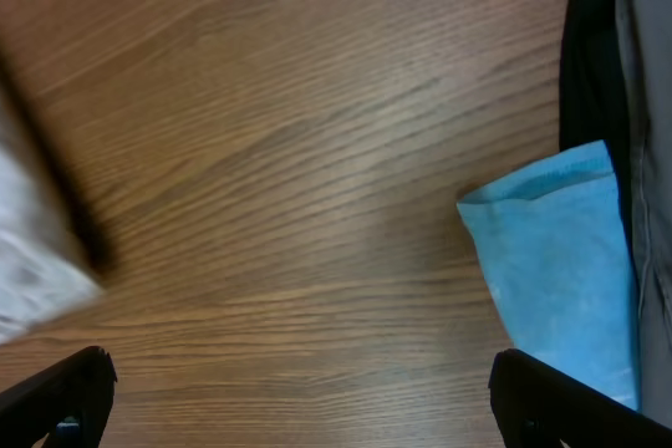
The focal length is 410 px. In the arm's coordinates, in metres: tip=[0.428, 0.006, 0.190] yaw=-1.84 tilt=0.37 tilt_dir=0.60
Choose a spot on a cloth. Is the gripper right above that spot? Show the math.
Cloth: at (541, 217)
Going straight down, the gripper lands at: (383, 219)
Gap right in the picture: about 0.095 m
Gap up in the picture: about 0.010 m
Picture right, in the arm's axes = (cos(yaw), sin(yaw)) = (cos(-1.84), sin(-1.84)) = (-0.266, -0.964)
Picture up, in the arm's axes = (-sin(yaw), cos(yaw)) = (0.964, -0.266)
Move = gap right * picture right + gap up * picture up = 0.095 * (-0.266, -0.964) + 0.010 * (0.964, -0.266) = (-0.016, -0.094) m
Target = tip + move = (0.428, 0.006) + (-0.016, -0.094) = (0.412, -0.088) m
Distance to move = sqrt((-0.016)^2 + (-0.094)^2) = 0.095 m
Lined up (within 0.02 m)? 0.095 >= 0.02, so no
